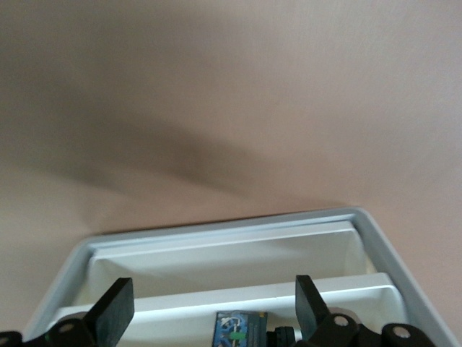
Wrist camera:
Input: Estimate the camera's range to the drawer at pixel <375, 239>. [millimeters] Leave out the unit.
Output: 237
Input: How far is the button at pixel <238, 329> from where the picture was taken (millimeters)? Leave out the unit.
Output: 210
Input: What lateral and vertical jog brings the TCP onto the line toward the drawer at pixel <375, 239> (millimeters)?
Output: right by 132 / up by 2
Input: In the gripper frame, how far must I translate up or down so I'm aligned with the button at pixel <238, 329> (millimeters)?
Output: down by 57
Input: If I wanted my jaws lined up with the button at pixel <238, 329>, how far would I slide sideways (millimeters)?
Output: right by 14
